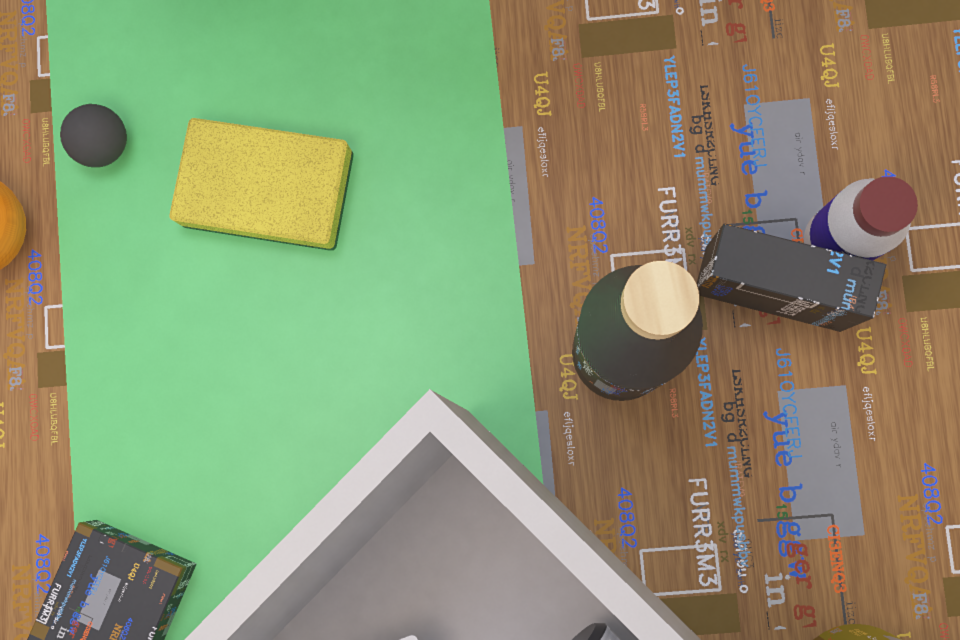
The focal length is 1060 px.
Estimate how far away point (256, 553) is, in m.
0.652
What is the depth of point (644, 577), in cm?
63.7
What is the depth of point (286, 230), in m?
0.650
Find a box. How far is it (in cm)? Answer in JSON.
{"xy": [790, 278], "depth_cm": 58.5}
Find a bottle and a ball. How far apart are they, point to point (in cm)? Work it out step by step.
Bottle: at (865, 218), depth ≈ 56.0 cm
Ball: at (93, 135), depth ≈ 65.2 cm
Gap in the image plane ≈ 44.5 cm
Depth gap = 65.2 - 56.0 = 9.2 cm
Total distance = √(gap in the image plane² + depth gap²) = √(44.5² + 9.2²) = 45.4 cm
